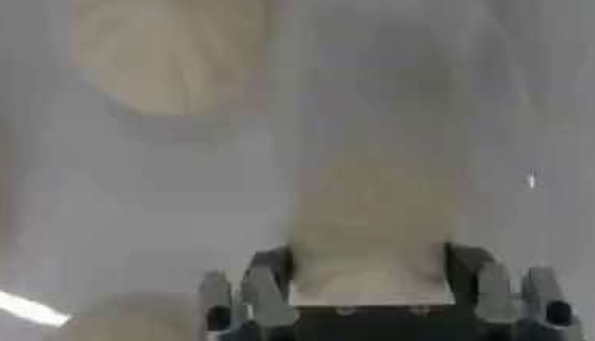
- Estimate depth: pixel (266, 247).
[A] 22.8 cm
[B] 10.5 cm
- A
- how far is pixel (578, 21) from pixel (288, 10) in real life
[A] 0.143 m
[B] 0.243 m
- A
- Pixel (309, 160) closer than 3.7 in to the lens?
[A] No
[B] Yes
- A
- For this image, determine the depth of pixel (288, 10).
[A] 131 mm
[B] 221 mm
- B
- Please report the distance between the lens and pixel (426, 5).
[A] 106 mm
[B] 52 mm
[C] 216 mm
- C
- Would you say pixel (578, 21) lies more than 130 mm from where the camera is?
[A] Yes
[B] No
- A
